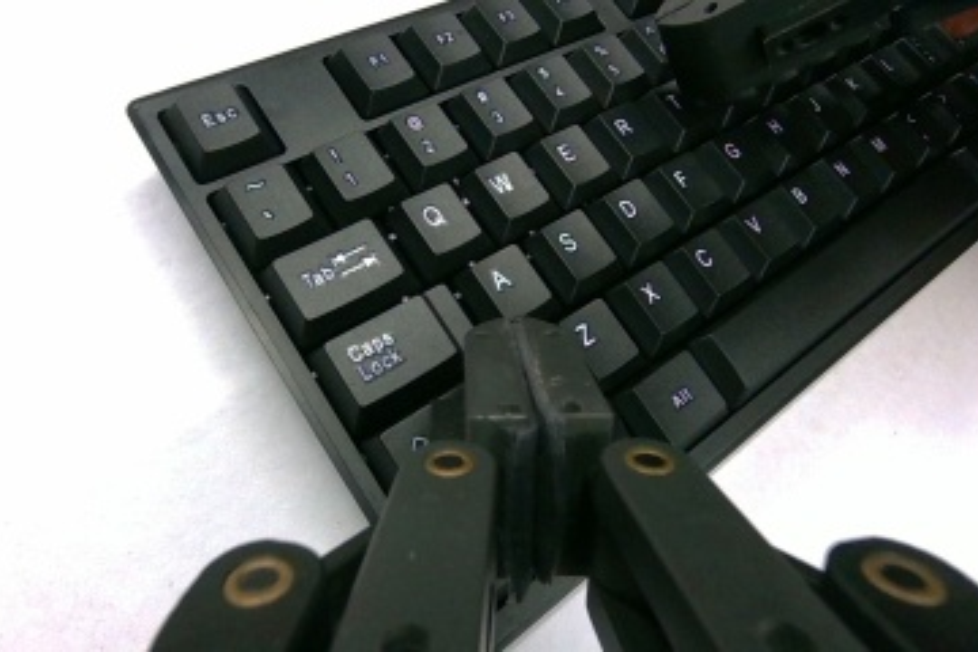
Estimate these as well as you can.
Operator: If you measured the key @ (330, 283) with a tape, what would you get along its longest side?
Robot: close to 0.024 m
